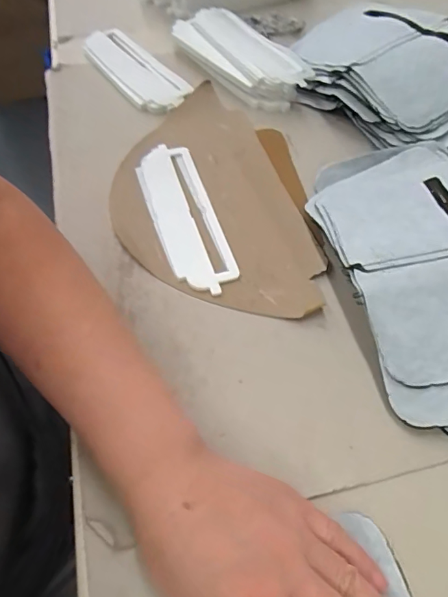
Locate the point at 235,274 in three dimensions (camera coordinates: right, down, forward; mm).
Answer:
(9, -19, 391)

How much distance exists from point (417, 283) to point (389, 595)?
0.19 m

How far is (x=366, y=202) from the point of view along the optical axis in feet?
1.29

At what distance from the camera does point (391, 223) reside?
1.216 ft

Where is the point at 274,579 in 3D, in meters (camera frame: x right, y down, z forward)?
(0.025, 0.137, 0.232)

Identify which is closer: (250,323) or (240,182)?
(250,323)

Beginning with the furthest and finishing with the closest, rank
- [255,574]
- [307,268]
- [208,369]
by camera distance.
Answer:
1. [307,268]
2. [208,369]
3. [255,574]

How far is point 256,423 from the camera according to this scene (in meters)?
0.32

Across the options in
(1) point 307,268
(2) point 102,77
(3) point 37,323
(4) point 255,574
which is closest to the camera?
(4) point 255,574

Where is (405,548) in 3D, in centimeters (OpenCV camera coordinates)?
(10.6, 14.6, 27.9)

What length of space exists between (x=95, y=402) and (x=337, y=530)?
0.15m

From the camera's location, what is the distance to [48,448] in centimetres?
43.8

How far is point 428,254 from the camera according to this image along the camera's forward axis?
0.35 m

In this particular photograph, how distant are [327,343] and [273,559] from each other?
0.536 ft

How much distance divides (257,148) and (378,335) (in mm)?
246

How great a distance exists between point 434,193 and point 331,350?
160 mm

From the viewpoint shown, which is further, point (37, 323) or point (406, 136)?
point (406, 136)

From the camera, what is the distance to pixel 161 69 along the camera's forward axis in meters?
0.56

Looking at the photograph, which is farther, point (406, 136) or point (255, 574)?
point (406, 136)

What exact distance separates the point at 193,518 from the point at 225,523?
17 millimetres

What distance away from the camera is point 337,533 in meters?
0.27

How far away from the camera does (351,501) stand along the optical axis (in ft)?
0.96

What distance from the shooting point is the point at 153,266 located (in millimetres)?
401
